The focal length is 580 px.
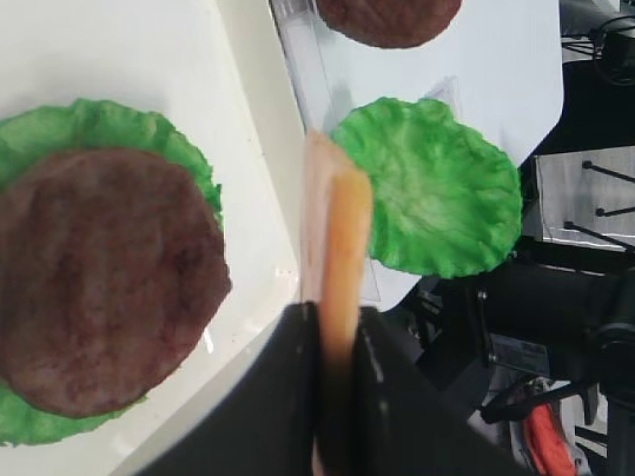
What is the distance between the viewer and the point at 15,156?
178mm

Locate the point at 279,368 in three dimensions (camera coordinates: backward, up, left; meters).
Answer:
(-0.092, -0.020, 0.006)

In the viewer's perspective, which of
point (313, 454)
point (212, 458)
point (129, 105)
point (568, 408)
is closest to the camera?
point (212, 458)

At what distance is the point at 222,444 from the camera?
72mm

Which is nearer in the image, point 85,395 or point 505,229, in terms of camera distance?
point 85,395

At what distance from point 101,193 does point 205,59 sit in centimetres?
10.8

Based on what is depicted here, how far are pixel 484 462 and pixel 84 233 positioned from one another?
0.457 feet

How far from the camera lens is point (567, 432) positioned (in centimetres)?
118.3

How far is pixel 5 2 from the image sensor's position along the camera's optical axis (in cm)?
19.3

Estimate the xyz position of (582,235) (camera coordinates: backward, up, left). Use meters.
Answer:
(-3.269, 0.018, -1.501)

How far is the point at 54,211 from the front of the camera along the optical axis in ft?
0.538

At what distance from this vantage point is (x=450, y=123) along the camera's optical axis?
0.293 m

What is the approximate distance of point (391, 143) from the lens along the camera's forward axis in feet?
1.047

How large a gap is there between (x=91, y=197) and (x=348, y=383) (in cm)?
10.9

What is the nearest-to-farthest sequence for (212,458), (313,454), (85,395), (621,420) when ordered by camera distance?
1. (212,458)
2. (313,454)
3. (85,395)
4. (621,420)

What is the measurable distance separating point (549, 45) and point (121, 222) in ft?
1.783

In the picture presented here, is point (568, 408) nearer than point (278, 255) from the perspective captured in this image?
No

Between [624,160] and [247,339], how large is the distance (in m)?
3.309

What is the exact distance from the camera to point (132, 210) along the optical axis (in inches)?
7.25

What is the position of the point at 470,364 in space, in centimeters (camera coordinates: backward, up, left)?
(-51.4, -11.0, -13.4)

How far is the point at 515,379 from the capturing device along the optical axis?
0.529 meters

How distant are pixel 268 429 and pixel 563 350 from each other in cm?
45.7

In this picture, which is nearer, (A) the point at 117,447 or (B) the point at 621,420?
(A) the point at 117,447
